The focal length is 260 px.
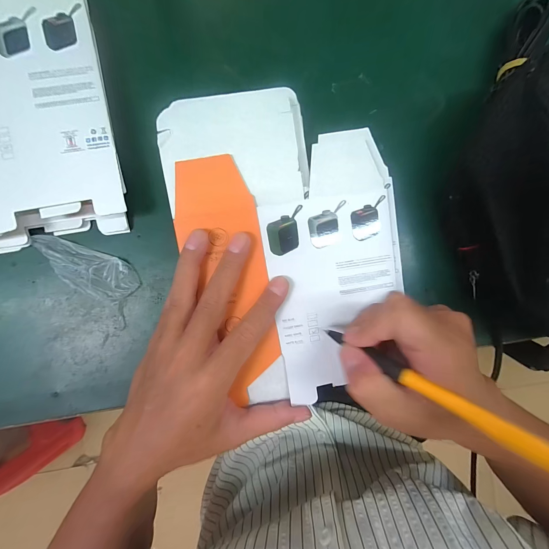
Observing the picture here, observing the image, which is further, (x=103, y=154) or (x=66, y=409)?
(x=66, y=409)

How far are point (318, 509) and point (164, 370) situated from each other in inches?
6.94

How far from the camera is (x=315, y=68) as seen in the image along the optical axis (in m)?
0.214

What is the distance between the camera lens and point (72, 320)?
20.4cm

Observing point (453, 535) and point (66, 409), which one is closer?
point (453, 535)

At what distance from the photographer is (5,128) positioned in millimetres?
178

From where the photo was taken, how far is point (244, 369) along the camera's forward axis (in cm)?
19.3

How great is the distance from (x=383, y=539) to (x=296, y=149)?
279 mm

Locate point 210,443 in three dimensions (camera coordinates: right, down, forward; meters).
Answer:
(-0.043, 0.113, 0.174)

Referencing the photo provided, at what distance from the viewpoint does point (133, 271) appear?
20.6cm

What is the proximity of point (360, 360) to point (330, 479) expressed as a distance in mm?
210

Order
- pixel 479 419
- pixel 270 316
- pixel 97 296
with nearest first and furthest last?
pixel 479 419, pixel 270 316, pixel 97 296

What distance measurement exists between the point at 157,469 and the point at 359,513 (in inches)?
6.03

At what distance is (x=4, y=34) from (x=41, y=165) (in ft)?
0.317

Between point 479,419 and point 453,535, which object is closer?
point 479,419

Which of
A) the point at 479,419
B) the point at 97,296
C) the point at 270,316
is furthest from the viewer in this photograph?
the point at 97,296

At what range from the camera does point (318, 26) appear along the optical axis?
0.215m

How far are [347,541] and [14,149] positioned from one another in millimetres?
357

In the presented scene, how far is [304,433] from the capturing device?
0.335m

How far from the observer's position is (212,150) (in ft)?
0.588

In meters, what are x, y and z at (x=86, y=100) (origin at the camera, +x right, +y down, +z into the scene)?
(-0.133, -0.123, 0.183)

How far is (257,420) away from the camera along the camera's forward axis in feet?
0.620

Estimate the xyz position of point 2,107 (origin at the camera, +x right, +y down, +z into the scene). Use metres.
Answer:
(-0.187, -0.115, 0.178)
